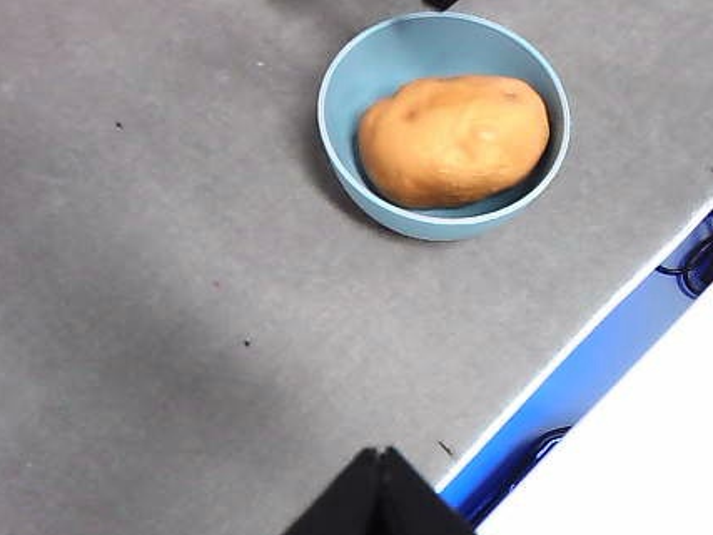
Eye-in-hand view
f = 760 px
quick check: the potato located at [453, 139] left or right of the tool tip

right

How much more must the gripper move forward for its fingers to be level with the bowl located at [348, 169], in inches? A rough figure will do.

approximately 11 inches

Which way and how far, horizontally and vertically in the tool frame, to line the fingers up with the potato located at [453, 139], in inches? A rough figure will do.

1 inch right, then 1 inch up

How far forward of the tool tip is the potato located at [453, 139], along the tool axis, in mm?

approximately 253 millimeters

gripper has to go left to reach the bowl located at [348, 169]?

yes

